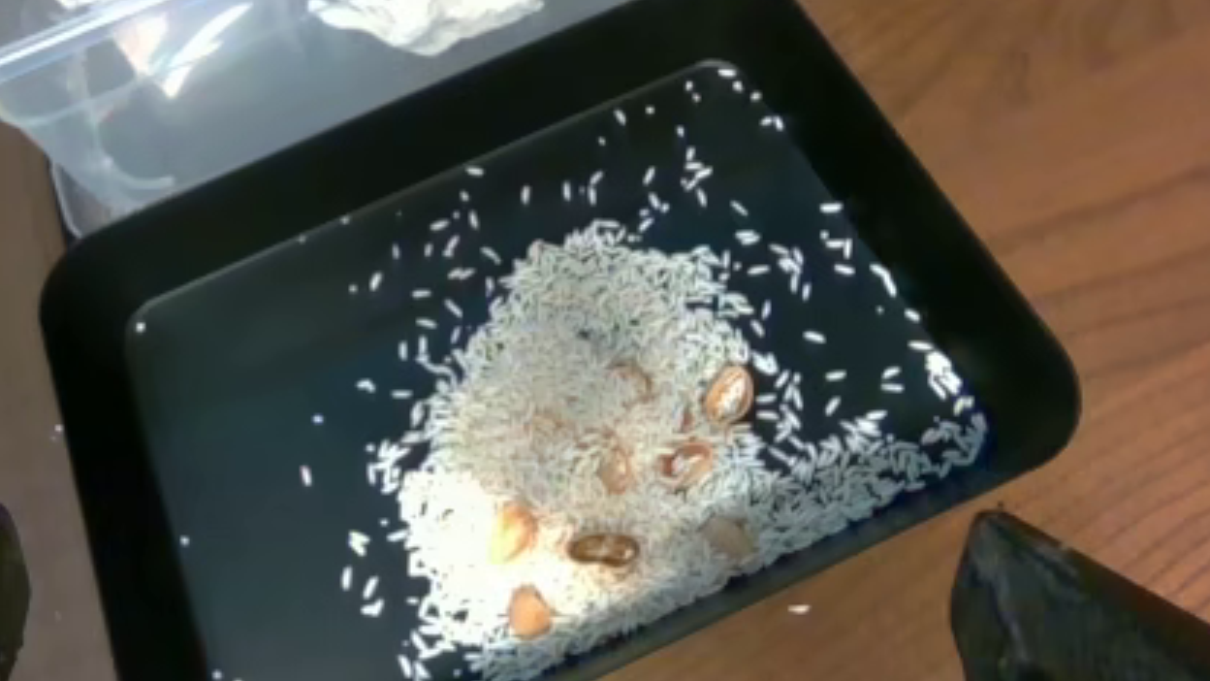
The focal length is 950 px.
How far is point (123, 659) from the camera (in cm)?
25.5
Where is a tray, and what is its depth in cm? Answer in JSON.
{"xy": [196, 397], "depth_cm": 31.9}
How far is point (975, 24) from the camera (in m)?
0.345
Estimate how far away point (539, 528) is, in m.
0.284
